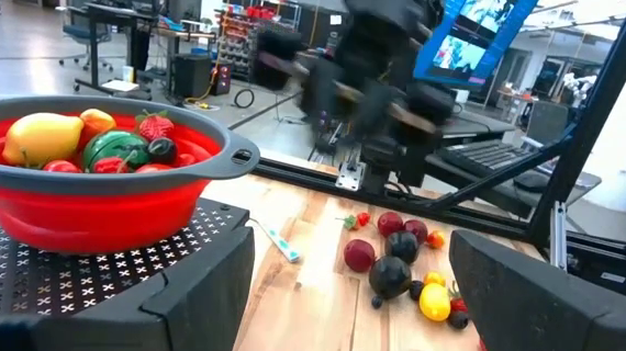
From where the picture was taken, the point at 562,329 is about 2.5 inches away.
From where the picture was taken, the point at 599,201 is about 139.8 inches away.
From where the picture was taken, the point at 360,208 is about 27.9 inches away.
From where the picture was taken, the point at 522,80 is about 170.7 inches away.
